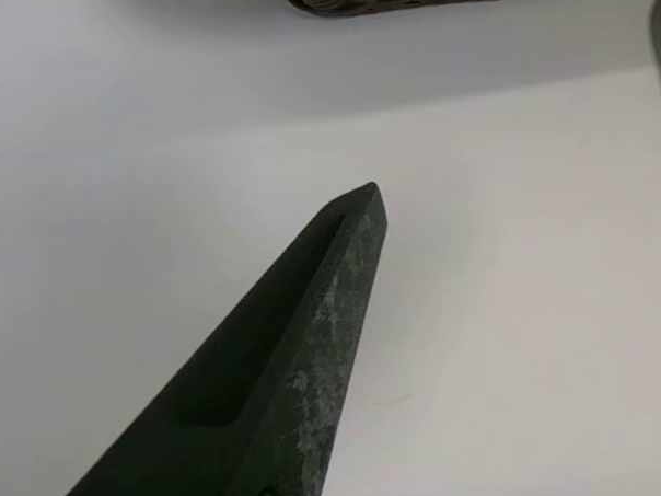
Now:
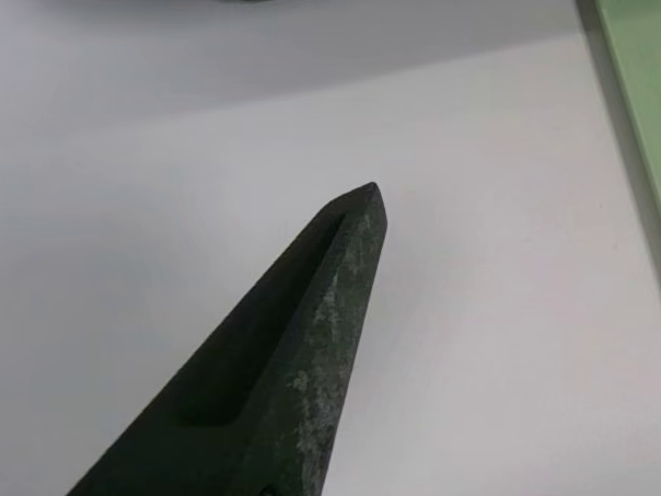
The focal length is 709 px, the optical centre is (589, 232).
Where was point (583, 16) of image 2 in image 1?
[658, 50]
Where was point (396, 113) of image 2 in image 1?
[467, 138]
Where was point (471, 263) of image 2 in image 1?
[532, 294]
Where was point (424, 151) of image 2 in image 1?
[492, 178]
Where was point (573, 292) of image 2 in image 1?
[633, 331]
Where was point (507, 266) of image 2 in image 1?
[568, 300]
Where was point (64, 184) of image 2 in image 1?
[141, 190]
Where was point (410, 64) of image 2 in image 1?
[483, 89]
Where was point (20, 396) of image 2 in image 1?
[89, 398]
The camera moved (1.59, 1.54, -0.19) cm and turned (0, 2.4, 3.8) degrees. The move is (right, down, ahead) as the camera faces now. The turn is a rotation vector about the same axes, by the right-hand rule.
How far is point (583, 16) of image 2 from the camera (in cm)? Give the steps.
In image 1: (658, 50)
Lens distortion: small
With the camera's turn undone = (658, 50) rotated by (0, -2.4, -3.8) degrees = (616, 47)
Parallax in x = 616 - 583 = 33 px
Pixels from centre = 616 - 589 = 27 px
Depth = (focal length * move right - pixels from centre * move ahead) / parallax = (709 * 1.59 - 27 * (-0.19)) / 33 = (1127.31 - (-5.13)) / 33 = 1132.44 / 33 = 34.3 cm
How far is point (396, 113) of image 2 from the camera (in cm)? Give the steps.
In image 1: (467, 138)
Lens distortion: small
With the camera's turn undone = (467, 138) rotated by (0, -2.4, -3.8) degrees = (430, 147)
Parallax in x = 430 - 396 = 34 px
Pixels from centre = 430 - 589 = -159 px
Depth = (focal length * move right - pixels from centre * move ahead) / parallax = (709 * 1.59 - (-159) * (-0.19)) / 34 = (1127.31 - 30.21) / 34 = 1097.1 / 34 = 32.3 cm
